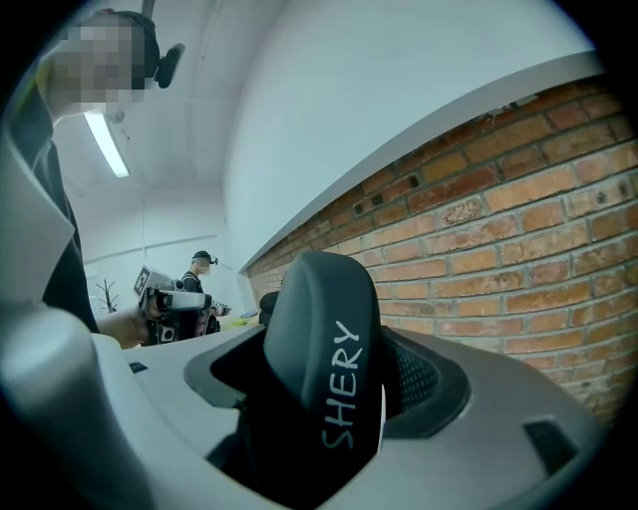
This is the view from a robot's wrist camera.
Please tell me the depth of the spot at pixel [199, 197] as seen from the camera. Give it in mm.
Maybe 2124 mm.

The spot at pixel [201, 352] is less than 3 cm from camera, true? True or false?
False

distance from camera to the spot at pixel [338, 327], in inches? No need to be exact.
Close to 3 in.

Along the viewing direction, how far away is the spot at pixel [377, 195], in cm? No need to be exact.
43 cm, roughly.

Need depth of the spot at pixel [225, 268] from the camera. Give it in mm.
It's about 2205 mm away.

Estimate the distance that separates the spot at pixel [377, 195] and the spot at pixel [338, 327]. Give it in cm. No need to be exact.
My estimate is 45 cm.

